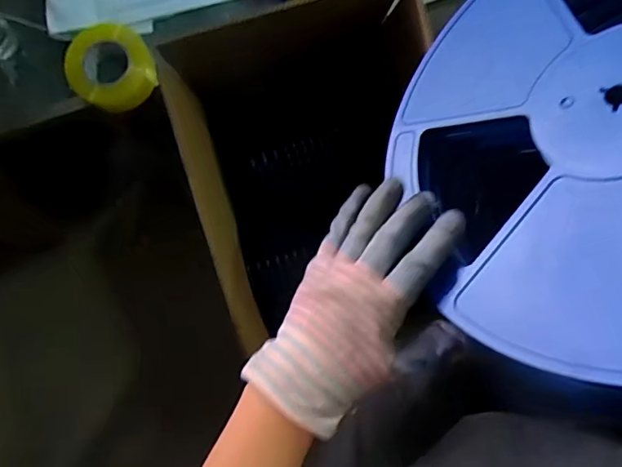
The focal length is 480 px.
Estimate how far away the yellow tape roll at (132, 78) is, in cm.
80.1
